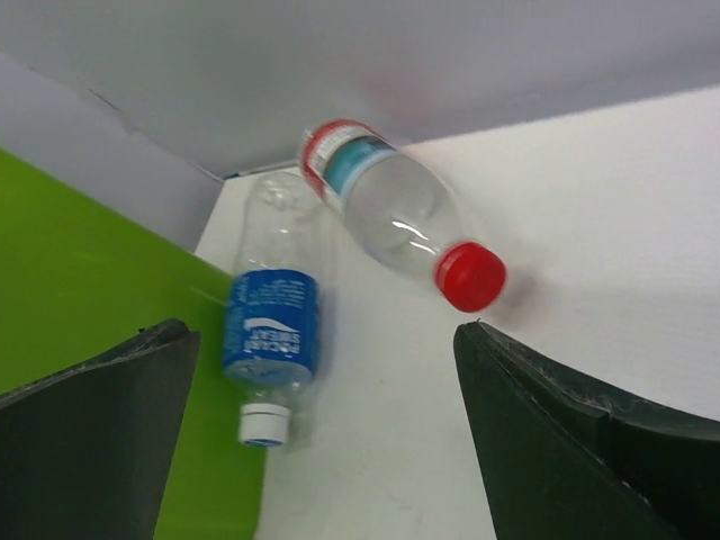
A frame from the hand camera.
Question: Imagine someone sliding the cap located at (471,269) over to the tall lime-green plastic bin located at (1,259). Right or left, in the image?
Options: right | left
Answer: left

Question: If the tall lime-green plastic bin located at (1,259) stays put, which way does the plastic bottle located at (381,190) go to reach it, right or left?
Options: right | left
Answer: left

